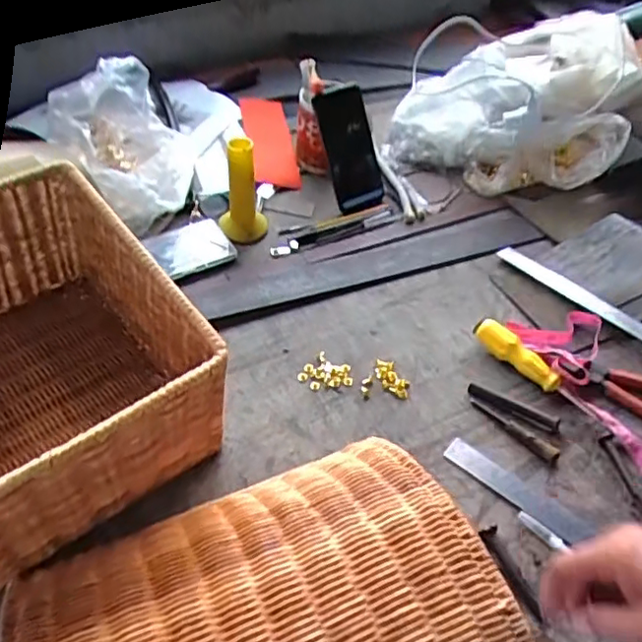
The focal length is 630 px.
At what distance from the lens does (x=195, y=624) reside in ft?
1.345

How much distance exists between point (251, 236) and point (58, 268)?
0.768 feet

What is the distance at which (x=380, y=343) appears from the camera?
0.696m

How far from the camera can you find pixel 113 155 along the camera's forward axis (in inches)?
34.05

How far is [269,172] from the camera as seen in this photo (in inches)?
36.78

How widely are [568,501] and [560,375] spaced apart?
0.132 metres

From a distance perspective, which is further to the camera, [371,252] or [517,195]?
[517,195]

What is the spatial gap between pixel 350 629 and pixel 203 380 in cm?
19.8

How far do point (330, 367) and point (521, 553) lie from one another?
25.5 centimetres

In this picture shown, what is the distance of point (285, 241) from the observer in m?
0.805

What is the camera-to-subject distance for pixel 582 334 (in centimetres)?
72.3

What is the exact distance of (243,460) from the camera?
0.595 metres

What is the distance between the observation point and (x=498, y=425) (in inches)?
24.94

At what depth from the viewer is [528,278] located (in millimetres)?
795

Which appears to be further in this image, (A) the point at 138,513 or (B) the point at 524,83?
(B) the point at 524,83

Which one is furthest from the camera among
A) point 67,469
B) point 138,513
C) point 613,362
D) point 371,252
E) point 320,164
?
point 320,164

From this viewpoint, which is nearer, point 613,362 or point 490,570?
point 490,570

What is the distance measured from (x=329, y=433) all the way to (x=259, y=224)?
1.043ft

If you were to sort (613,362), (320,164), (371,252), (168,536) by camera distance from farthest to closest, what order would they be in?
(320,164)
(371,252)
(613,362)
(168,536)

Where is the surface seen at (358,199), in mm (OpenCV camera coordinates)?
(53, -169, 878)

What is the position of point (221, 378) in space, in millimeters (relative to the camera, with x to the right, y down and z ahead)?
(-78, 45, 493)

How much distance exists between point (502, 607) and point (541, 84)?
0.743 metres

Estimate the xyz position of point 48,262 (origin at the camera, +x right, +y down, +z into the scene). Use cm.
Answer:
(-28.5, -6.1, 66.2)
